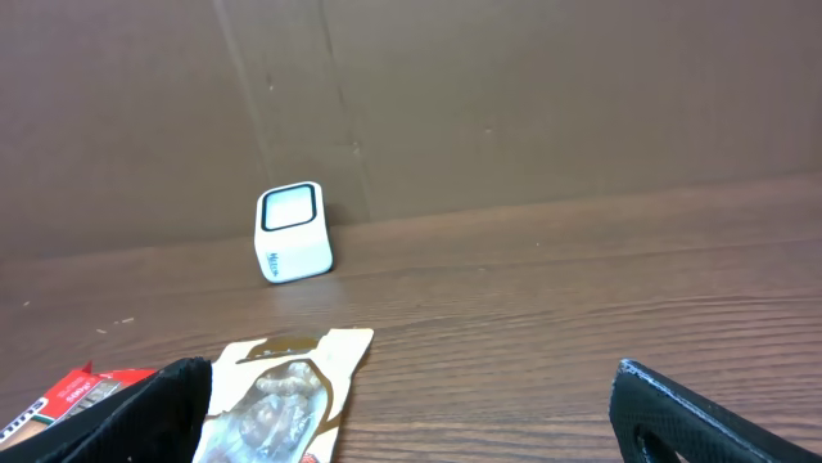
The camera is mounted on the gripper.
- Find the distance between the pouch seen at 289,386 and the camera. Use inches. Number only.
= 12.9
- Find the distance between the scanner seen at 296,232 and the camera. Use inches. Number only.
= 20.5
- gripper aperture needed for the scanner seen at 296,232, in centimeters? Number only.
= 9.2
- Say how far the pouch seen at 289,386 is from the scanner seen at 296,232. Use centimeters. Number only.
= 23.2
